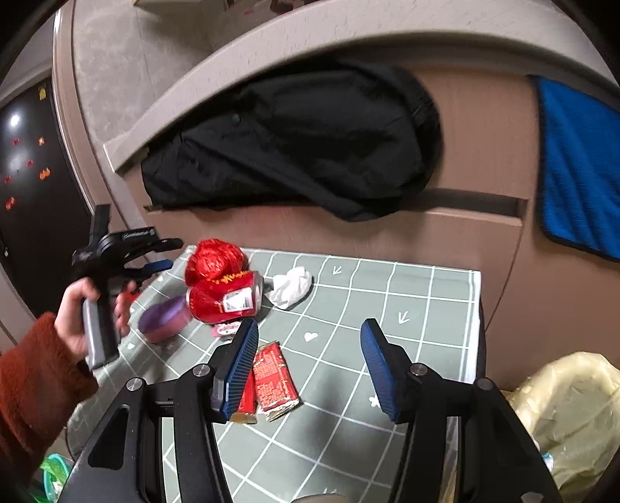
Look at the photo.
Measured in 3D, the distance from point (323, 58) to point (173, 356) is 0.403 m.
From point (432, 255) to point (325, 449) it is 0.239 m.
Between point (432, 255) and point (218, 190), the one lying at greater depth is point (218, 190).
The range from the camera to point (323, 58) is 0.168 m.
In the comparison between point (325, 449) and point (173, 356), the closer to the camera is point (325, 449).
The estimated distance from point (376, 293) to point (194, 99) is 0.356 m.
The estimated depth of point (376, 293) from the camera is 0.268 m.
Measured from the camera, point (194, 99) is 0.248 m away.
